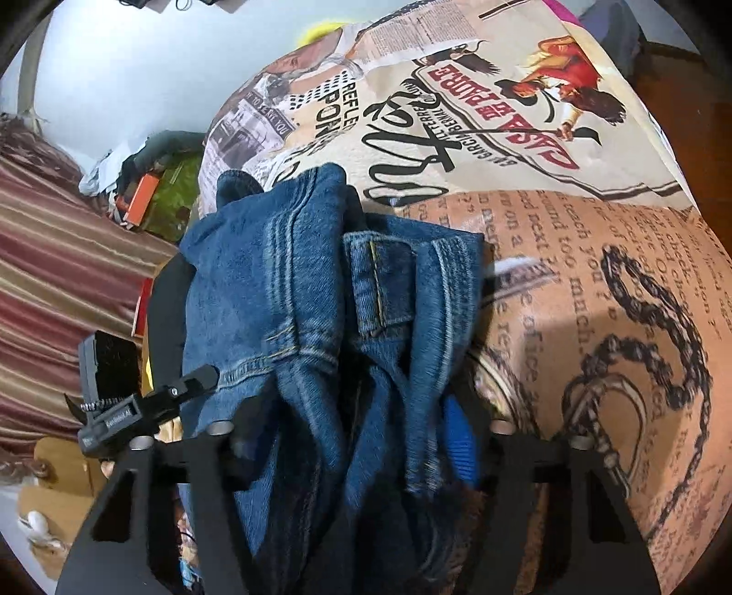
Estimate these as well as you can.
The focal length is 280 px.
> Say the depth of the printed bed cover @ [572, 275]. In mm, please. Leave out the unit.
85
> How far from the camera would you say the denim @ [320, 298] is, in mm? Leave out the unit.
100
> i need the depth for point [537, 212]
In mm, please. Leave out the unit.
104
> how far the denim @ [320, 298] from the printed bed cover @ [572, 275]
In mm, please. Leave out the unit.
97
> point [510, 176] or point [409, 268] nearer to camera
point [409, 268]
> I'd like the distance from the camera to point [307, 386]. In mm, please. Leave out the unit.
94
